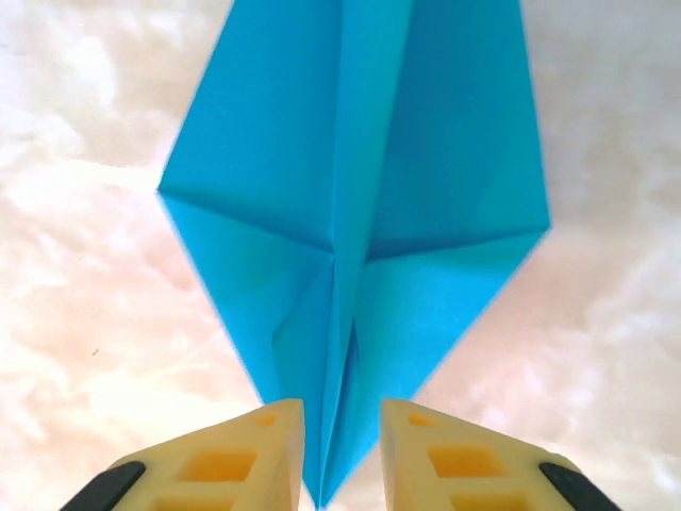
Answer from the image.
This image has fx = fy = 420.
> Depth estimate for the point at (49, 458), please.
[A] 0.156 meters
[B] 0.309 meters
A
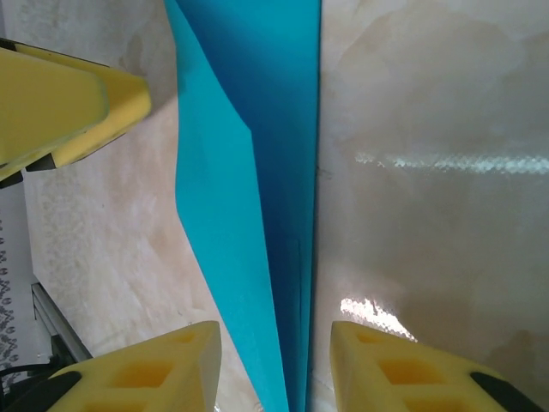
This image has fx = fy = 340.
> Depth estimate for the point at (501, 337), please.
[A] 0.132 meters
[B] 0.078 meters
B
